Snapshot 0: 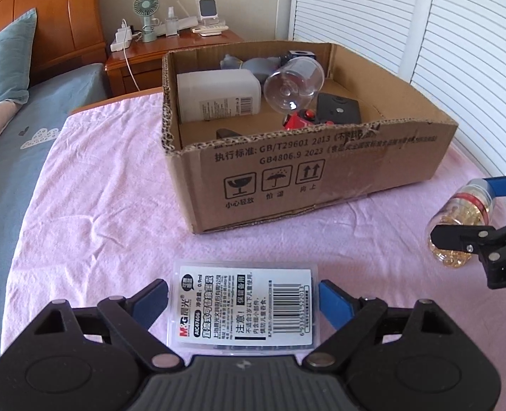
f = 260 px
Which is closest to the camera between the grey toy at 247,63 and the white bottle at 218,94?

The white bottle.

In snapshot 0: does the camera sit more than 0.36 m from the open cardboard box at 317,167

No.

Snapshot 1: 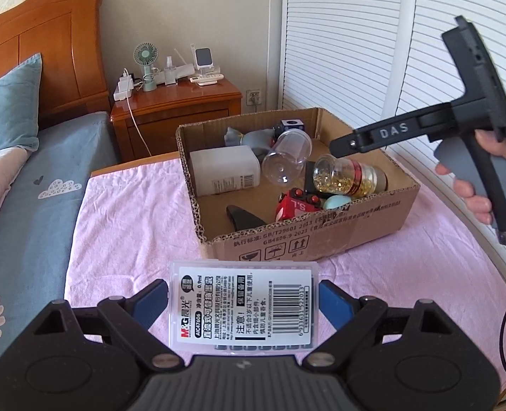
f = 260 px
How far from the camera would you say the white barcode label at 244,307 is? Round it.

0.13 m.

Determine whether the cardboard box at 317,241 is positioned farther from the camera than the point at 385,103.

No.

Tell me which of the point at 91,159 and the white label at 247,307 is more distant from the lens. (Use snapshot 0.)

The point at 91,159.

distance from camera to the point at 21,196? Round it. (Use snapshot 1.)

0.49 m.

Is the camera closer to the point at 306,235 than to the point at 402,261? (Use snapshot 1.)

Yes.

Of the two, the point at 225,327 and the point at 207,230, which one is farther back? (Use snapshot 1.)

The point at 207,230.

